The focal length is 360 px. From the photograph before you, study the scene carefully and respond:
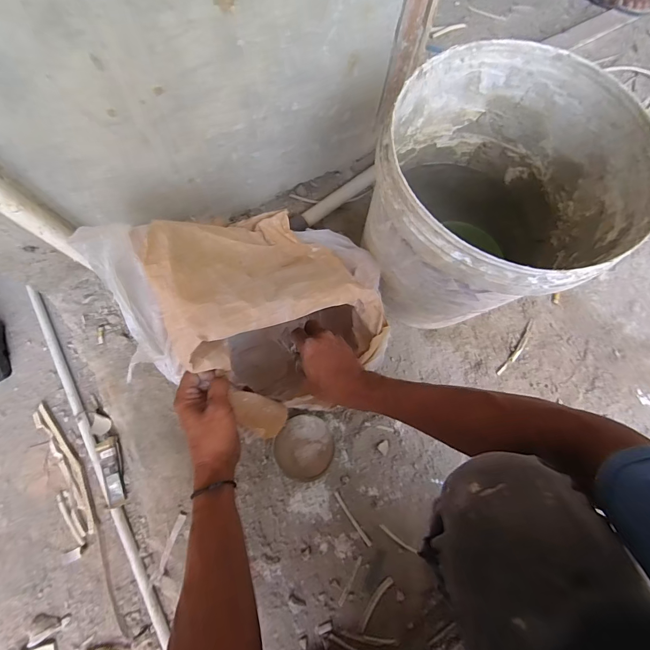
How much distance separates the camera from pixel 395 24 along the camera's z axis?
512 millimetres

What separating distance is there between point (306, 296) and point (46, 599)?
0.680 m

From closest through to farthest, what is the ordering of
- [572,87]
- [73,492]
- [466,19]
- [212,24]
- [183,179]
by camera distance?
[212,24]
[572,87]
[183,179]
[73,492]
[466,19]

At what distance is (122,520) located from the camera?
640mm

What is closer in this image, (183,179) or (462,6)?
(183,179)

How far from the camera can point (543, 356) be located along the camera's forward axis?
73.7cm

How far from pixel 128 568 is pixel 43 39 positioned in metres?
0.771

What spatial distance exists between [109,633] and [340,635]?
37.6cm

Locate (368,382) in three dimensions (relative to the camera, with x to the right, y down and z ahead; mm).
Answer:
(55, 71, 480)

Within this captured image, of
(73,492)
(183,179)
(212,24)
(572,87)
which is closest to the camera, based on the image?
(212,24)

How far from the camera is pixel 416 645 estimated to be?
600 millimetres

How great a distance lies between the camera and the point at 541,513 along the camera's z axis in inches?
10.86

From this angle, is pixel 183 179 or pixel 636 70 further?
pixel 636 70

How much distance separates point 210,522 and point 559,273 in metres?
0.431

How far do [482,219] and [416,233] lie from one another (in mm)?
380

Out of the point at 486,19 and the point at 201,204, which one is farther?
the point at 486,19

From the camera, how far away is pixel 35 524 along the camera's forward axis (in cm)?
63.8

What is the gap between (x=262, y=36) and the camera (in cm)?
41.9

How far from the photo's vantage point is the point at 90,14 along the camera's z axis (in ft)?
1.021

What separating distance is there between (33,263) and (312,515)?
63.1 centimetres

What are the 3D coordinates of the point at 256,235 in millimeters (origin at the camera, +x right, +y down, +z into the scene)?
(-117, -153, 579)

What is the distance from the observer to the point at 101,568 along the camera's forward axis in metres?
0.633

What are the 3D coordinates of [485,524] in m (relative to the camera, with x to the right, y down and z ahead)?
(0.115, 0.143, 0.281)
